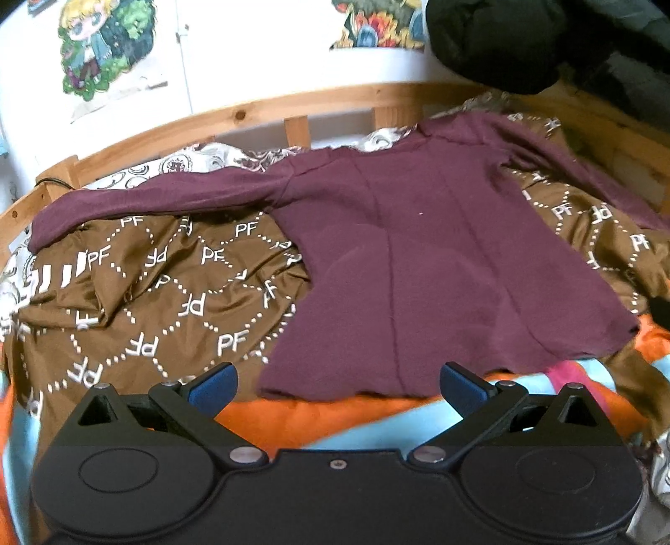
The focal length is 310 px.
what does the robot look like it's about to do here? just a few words probably fold or pick up the shirt
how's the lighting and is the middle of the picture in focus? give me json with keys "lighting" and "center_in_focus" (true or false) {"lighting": "bright", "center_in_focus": true}
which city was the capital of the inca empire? the capital of the inca empire was cusco.
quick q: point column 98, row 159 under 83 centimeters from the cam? Yep.
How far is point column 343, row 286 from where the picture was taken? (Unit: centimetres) ~31 centimeters.
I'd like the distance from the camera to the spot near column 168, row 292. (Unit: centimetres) ~31 centimeters.
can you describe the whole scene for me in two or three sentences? a purple long-sleeved top is spread out on a bed covered with brown patterned fabric and some orange and light blue bedding. behind it there's a curved wooden headboard and a white wall with colorful pictures on it. a black gripper with blue pads shows along the bottom, and something dark and puffy is in the top right corner.
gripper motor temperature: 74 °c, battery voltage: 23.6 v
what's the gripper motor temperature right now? the gripper motor is at 74 °c.
